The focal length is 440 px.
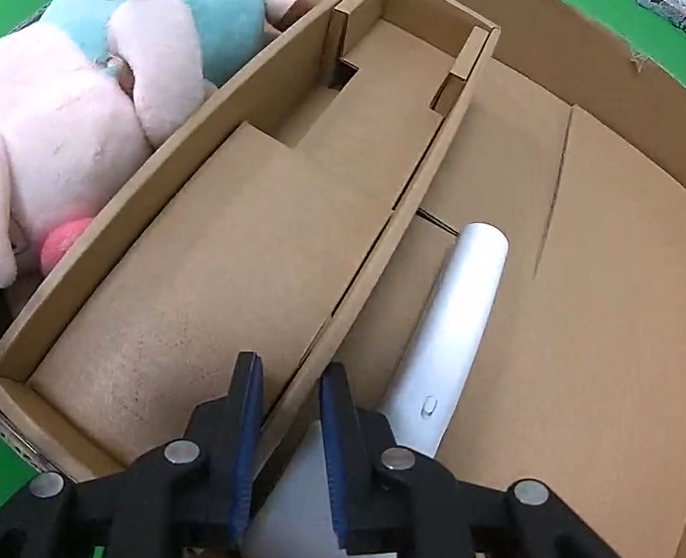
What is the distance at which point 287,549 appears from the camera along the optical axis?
0.108m

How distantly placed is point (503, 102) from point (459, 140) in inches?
2.40

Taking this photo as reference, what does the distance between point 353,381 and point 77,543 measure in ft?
0.426

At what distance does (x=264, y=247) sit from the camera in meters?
0.149

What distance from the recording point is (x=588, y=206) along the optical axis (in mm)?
243

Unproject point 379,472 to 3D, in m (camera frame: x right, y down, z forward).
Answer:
(0.008, 0.038, 0.080)

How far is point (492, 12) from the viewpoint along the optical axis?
259 millimetres

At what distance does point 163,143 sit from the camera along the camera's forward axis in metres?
0.135

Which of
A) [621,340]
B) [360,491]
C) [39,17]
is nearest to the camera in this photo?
[360,491]

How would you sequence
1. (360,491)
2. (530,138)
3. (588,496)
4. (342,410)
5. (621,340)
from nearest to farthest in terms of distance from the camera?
1. (360,491)
2. (342,410)
3. (588,496)
4. (621,340)
5. (530,138)

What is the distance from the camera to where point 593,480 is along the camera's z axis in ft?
0.575

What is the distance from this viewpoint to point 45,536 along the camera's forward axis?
50 millimetres

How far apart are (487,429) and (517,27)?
10.35 inches

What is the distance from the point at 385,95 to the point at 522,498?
7.31 inches

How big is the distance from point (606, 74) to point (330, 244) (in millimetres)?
255

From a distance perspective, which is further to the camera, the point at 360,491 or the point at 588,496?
the point at 588,496

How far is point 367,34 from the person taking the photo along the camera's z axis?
0.214 metres

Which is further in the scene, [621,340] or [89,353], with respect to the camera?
[621,340]

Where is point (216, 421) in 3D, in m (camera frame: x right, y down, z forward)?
(-0.028, 0.033, 0.094)

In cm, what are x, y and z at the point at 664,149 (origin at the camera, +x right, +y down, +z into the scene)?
(25.4, -9.3, 26.4)

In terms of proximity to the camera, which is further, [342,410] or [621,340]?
[621,340]

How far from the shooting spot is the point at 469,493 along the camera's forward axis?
79 millimetres

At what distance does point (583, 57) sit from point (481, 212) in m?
0.158
